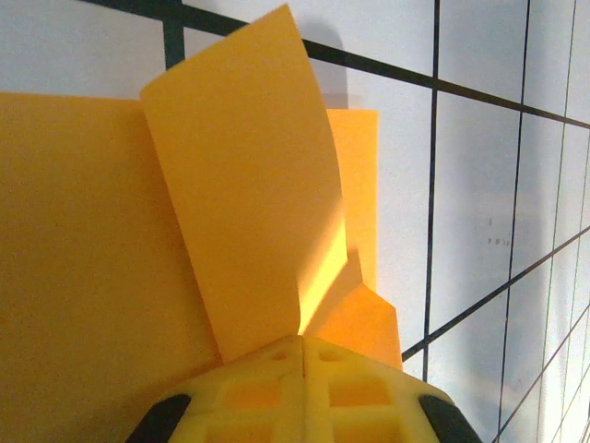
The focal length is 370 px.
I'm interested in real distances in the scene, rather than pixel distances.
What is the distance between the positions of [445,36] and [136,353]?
143mm

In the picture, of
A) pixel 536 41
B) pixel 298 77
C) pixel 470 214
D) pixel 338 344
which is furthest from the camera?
pixel 536 41

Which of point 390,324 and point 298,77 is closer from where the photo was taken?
point 298,77

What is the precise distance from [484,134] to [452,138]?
3.4cm

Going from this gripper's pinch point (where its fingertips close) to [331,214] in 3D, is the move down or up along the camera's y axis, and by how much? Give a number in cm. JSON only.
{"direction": "up", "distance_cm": 3.6}

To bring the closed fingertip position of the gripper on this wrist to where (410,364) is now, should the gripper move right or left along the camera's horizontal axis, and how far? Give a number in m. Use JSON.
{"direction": "right", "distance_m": 0.044}

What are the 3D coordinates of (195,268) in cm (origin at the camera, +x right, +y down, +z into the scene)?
(-1.8, 0.8, 6.9)

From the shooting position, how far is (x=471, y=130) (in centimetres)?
15.7

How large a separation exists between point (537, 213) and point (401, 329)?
0.169 metres

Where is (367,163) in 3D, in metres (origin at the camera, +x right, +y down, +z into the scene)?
(0.022, -0.017, 0.107)

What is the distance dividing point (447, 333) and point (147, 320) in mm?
138

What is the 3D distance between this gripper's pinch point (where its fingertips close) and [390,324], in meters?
0.028

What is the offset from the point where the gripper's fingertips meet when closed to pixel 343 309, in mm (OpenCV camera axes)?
(12, -11, 4)

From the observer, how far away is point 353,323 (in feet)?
0.319

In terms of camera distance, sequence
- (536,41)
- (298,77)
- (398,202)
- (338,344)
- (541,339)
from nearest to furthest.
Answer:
(298,77), (338,344), (398,202), (536,41), (541,339)

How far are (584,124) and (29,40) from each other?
0.395 metres

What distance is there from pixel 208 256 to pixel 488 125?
15.6cm

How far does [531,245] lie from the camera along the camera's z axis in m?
0.238

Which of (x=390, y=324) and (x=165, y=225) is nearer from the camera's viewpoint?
(x=165, y=225)

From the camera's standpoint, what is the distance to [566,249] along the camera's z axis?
0.314 metres

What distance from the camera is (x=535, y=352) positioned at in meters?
0.274

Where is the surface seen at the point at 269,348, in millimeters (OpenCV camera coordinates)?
(-5, 28, 82)

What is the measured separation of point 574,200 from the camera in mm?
317

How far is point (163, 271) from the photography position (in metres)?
0.070

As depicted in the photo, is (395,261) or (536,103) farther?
(536,103)

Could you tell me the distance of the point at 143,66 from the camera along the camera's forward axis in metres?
0.064

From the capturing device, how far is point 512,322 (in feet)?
0.741
